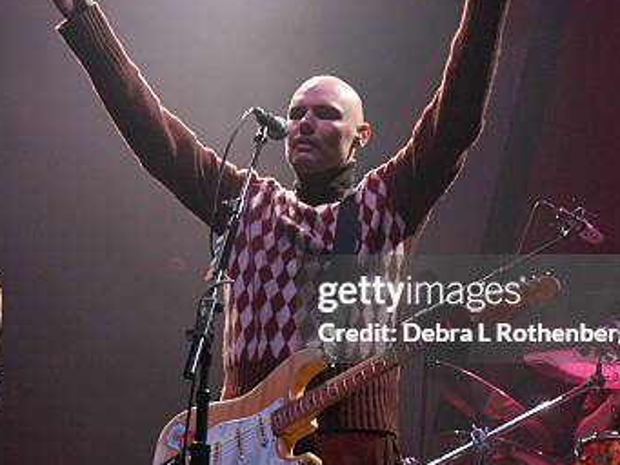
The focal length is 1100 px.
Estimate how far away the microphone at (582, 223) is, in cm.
496.1
